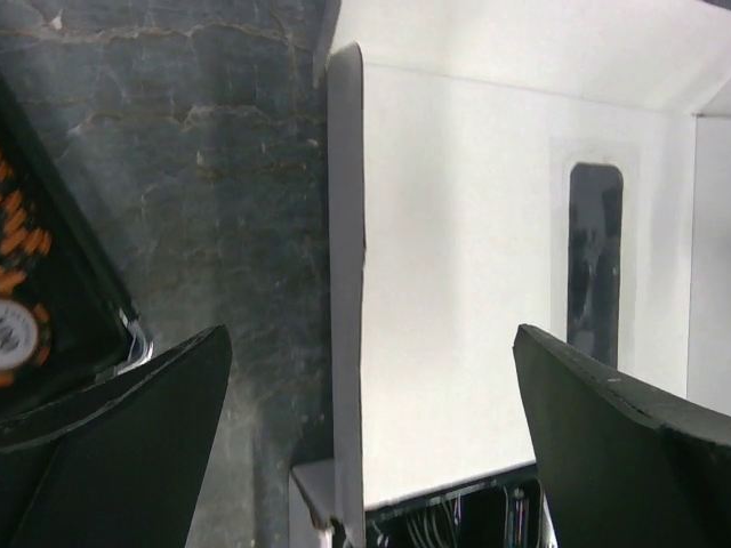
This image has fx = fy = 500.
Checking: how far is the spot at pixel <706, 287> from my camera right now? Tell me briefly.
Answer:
Close to 31 cm.
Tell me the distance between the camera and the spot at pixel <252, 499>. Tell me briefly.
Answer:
Its depth is about 27 cm.
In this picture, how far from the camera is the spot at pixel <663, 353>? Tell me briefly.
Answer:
32 cm.
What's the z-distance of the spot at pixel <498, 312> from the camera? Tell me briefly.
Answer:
Its depth is about 25 cm.
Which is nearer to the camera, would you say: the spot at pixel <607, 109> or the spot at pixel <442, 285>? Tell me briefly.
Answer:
The spot at pixel <442, 285> is closer.
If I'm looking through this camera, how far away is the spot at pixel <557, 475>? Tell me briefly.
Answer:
About 11 cm from the camera.
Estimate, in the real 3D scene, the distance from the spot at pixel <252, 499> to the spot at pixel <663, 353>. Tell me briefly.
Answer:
I get 27 cm.
